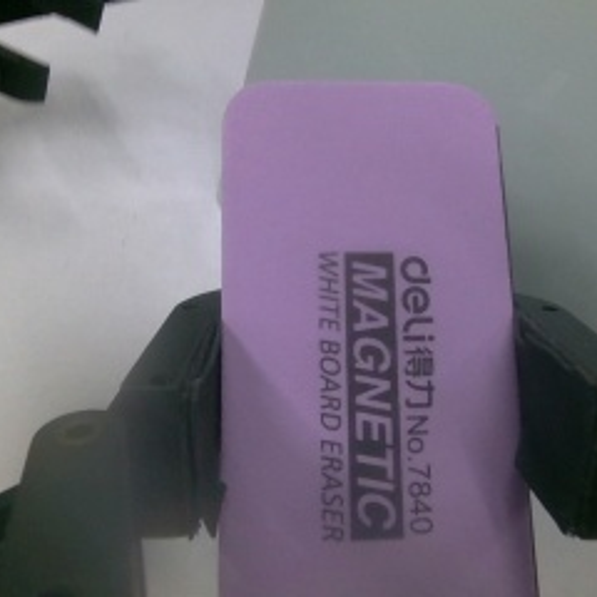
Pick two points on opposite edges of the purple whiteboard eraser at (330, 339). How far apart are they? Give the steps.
Real size: about 4.6 cm
Edge pixels: (225, 339), (511, 339)
Size in pixels = 511 - 225 = 286 px
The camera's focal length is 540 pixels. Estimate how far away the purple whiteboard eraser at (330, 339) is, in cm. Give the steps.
Distance = focal length * real size / size in pixels = 540 * 4.6 / 286 = 8.7 cm
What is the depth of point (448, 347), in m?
0.087
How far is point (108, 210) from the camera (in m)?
0.302
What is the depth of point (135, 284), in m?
0.266
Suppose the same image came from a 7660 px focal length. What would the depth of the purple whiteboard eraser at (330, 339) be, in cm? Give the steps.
Distance = focal length * real size / size in pixels = 7660 * 4.6 / 286 = 123.2 cm
